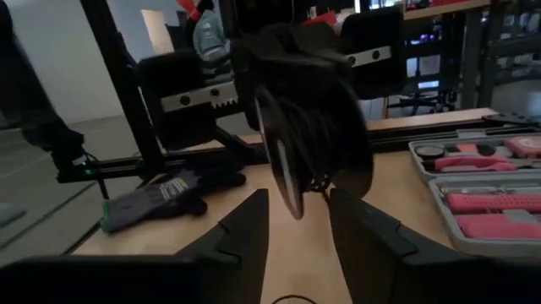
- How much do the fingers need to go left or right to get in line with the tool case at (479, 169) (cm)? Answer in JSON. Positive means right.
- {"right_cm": 27.5}
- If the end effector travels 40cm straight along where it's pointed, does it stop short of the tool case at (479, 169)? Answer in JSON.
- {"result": false}
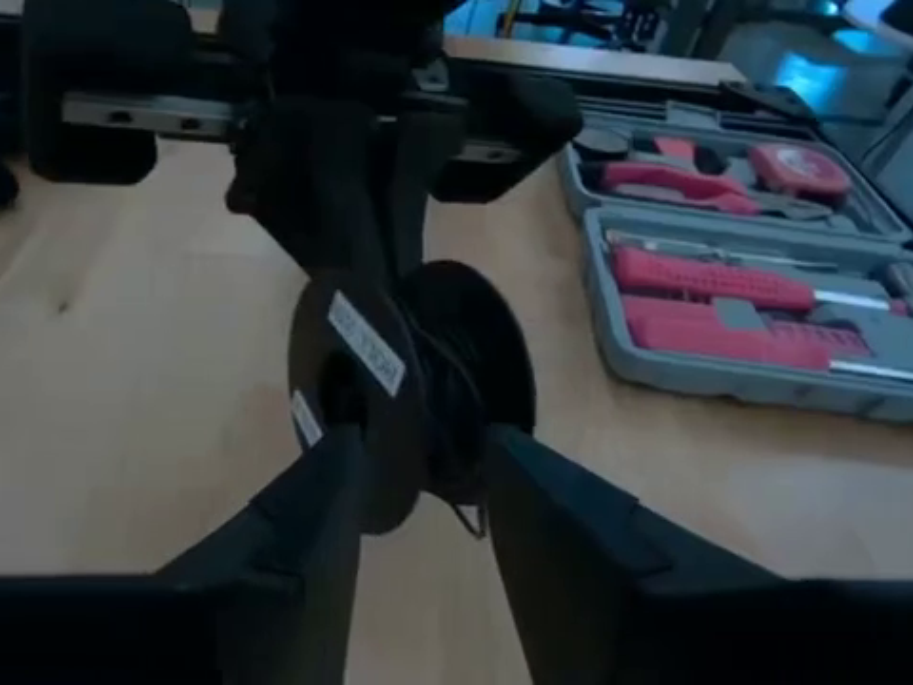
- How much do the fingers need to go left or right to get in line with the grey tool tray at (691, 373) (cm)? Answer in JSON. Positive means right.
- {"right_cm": 13.7}
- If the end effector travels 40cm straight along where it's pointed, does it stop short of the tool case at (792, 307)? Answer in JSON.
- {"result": false}
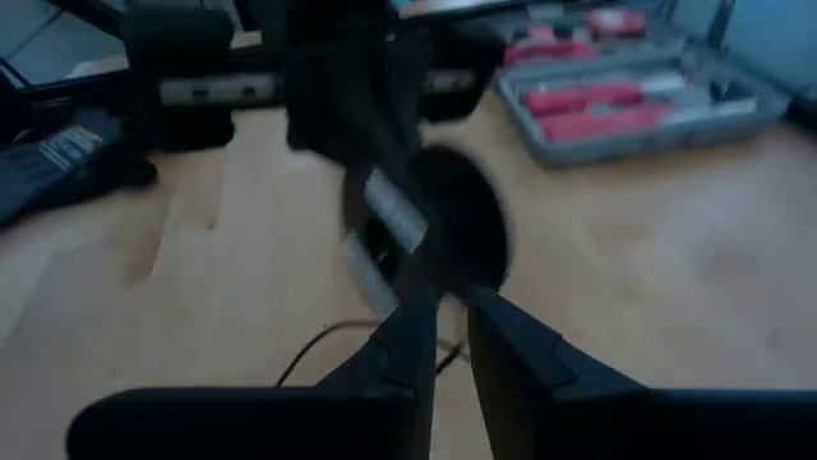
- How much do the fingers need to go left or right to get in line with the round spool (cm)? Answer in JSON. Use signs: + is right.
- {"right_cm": -0.5}
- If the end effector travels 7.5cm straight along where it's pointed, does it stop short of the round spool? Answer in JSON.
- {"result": false}
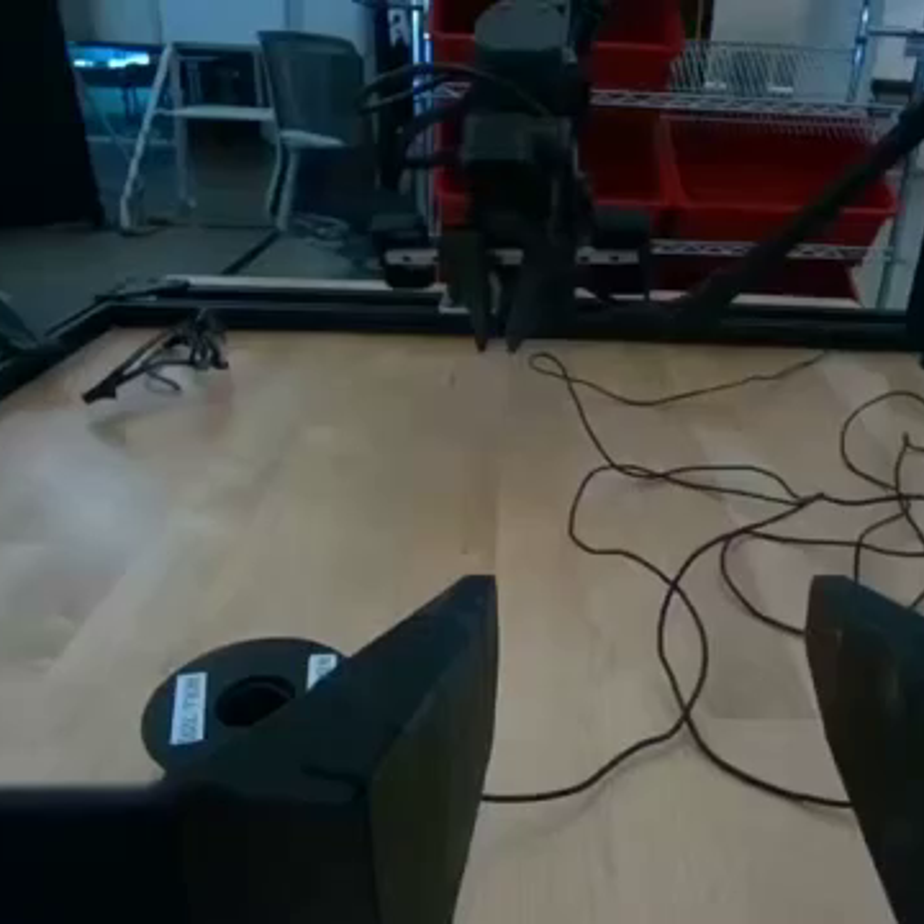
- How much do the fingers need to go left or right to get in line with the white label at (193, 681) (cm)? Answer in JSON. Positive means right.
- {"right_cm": -14.4}
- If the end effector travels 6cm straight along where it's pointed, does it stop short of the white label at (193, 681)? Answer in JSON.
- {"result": true}
